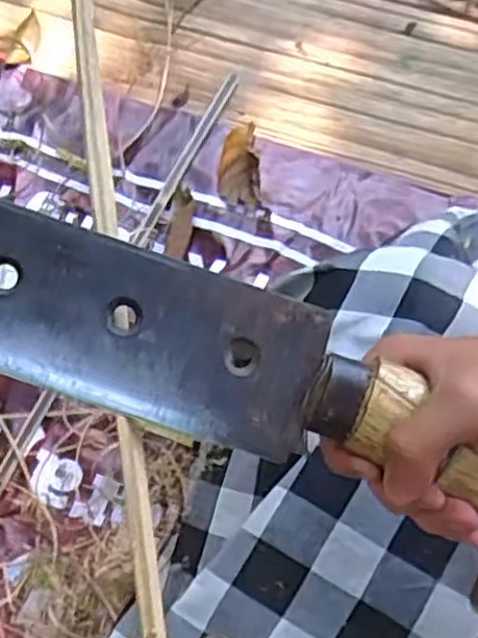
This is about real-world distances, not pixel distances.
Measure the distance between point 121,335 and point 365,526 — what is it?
0.590 feet

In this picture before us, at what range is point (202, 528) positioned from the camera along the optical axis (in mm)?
477

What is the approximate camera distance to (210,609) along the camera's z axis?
396 millimetres

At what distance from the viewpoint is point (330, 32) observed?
0.897 m

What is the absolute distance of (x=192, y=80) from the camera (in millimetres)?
843

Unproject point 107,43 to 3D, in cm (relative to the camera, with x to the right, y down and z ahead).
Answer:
(-15.3, -31.1, 87.3)

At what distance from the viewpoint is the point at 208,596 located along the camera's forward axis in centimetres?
39.9

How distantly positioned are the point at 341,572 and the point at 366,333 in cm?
13.3

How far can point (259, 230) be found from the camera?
735mm

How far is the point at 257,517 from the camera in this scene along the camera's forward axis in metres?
0.409

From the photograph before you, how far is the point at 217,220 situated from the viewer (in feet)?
2.416

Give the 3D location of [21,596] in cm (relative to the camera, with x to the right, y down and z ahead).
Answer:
(-16.6, 21.3, 55.2)

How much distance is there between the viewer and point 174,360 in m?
0.321

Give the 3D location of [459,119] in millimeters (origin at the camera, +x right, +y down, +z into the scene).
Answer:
(221, -202, 836)

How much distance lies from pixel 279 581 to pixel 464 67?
0.668m

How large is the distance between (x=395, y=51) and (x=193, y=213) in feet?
1.073
